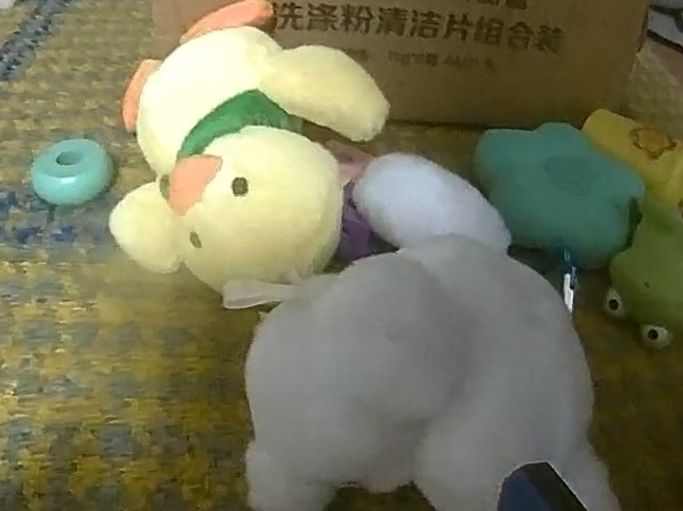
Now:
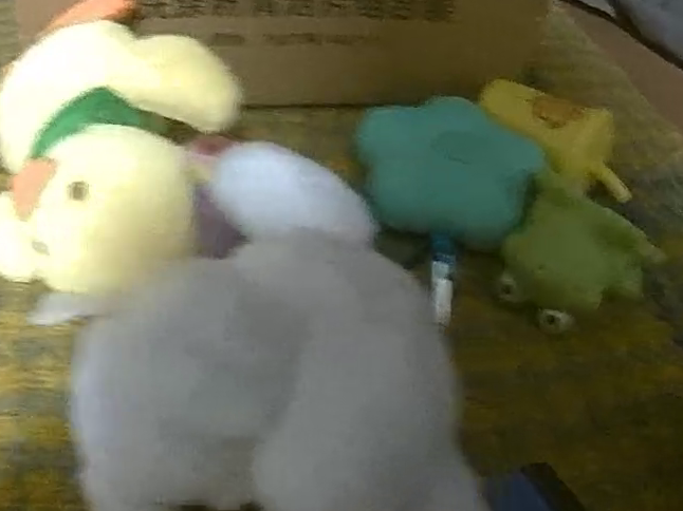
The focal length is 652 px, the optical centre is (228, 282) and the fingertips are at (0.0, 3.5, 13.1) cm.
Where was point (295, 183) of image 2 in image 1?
[440, 193]
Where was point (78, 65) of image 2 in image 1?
[229, 68]
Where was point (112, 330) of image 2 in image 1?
[293, 318]
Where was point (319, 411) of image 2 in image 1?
[488, 400]
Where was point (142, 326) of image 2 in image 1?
[341, 314]
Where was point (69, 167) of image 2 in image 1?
[231, 164]
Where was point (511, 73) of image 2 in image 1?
[611, 104]
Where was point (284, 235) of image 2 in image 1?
[439, 240]
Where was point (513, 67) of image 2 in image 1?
[612, 98]
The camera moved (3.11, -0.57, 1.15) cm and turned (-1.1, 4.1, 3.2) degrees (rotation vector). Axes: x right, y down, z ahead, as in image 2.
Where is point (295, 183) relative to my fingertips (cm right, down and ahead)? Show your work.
Same point in image 1: (440, 193)
Lens distortion: too large to triangulate
Depth ≈ 18.4 cm
Right of the camera = (x - centre x) × depth / focal length = (295 - 228) × 18.4 / 652 = 1.9 cm
Down from the camera = (y - centre y) × depth / focal length = (183 - 282) × 18.4 / 652 = -2.8 cm
From the fingertips = (right, down, depth) - fingertips = (1.9, -2.8, 18.4) - (0.0, 3.5, 13.1) = (1.9, -6.3, 5.3) cm
Is that point where the fingertips would close? no
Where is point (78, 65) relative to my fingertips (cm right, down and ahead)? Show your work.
Same point in image 1: (229, 68)
Lens distortion: too large to triangulate
Depth ≈ 20.5 cm
Right of the camera ≈ -5.0 cm
Down from the camera ≈ -7.2 cm
From the fingertips = (right, down, depth) - fingertips = (-5.0, -7.2, 20.5) - (0.0, 3.5, 13.1) = (-5.0, -10.7, 7.4) cm
Is that point where the fingertips would close? no
